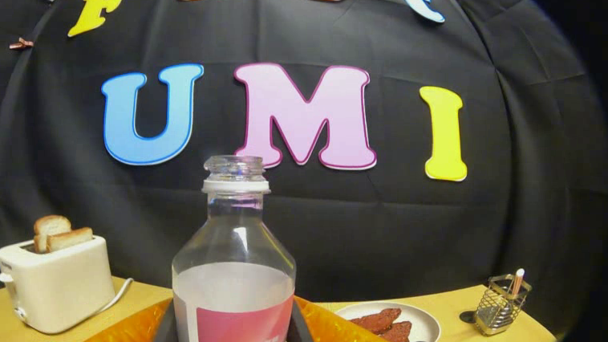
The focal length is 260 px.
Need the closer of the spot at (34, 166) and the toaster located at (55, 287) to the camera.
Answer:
The toaster located at (55, 287).
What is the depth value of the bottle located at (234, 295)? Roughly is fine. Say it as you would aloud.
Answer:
Nine centimetres.
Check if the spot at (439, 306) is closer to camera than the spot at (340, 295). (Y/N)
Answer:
Y.
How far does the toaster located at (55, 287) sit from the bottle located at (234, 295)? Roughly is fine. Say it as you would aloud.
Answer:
Thirty-eight centimetres.
